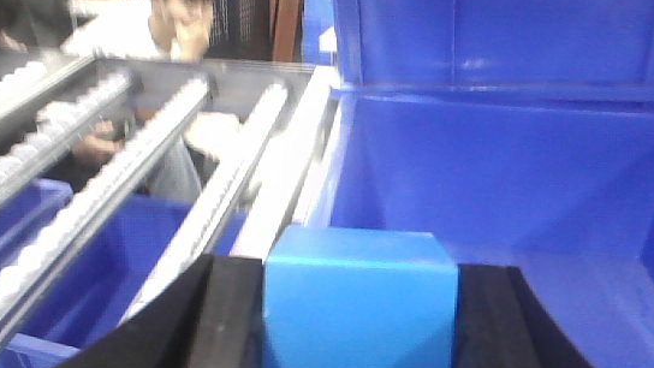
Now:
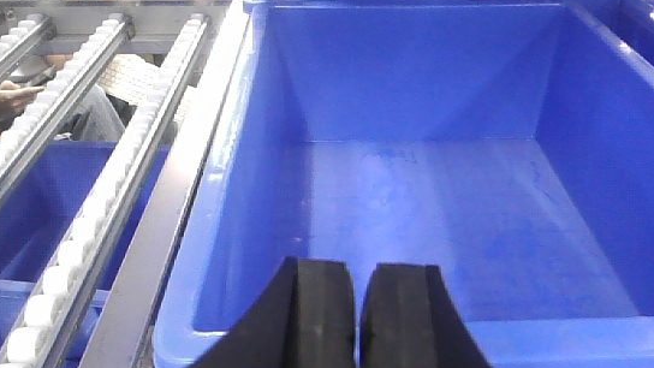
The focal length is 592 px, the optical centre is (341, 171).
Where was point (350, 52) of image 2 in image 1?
[439, 149]
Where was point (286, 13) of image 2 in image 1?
[375, 104]
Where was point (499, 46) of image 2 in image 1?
[607, 156]
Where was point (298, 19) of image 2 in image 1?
[387, 112]
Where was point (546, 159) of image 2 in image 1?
out of view
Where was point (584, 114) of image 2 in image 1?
out of view
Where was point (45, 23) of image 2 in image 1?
[132, 80]
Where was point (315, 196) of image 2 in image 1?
hidden
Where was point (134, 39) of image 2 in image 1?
[216, 100]
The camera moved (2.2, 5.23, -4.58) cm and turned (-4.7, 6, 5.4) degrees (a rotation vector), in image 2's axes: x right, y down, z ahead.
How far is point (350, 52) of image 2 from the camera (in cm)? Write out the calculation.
In image 1: (439, 149)
Lens distortion: small
With the camera's turn undone = (439, 149) rotated by (4.7, -6, -5.4) degrees = (372, 94)
Parallax in y = 94 − 52 = 42 px
Pixels from centre = 94 − 171 = -77 px
Depth = (focal length × move down − pixels from centre × move ahead) ÷ parallax = (592 × 5.23 − (-77) × (-4.58)) ÷ 42 = (3096.16 − 352.66) ÷ 42 = 2743.5 ÷ 42 = 65.3 cm
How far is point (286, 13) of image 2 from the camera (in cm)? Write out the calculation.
In image 1: (375, 104)
Lens distortion: small
With the camera's turn undone = (375, 104) rotated by (4.7, -6, -5.4) degrees = (304, 54)
Parallax in y = 54 − 13 = 41 px
Pixels from centre = 54 − 171 = -117 px
Depth = (focal length × move down − pixels from centre × move ahead) ÷ parallax = (592 × 5.23 − (-117) × (-4.58)) ÷ 41 = (3096.16 − 535.86) ÷ 41 = 2560.3 ÷ 41 = 62.4 cm
